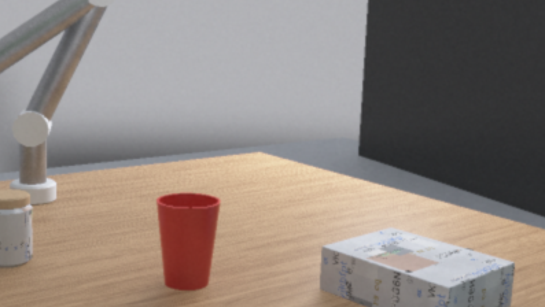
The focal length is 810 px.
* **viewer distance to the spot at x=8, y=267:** 111.3 cm
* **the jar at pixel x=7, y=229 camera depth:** 109.7 cm
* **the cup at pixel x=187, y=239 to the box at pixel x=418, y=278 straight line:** 29.5 cm
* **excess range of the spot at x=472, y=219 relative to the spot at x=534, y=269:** 26.6 cm
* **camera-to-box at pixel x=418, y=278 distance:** 96.3 cm
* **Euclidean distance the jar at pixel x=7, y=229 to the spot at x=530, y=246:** 81.7 cm
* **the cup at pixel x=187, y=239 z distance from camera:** 103.5 cm
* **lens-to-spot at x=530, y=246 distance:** 132.3 cm
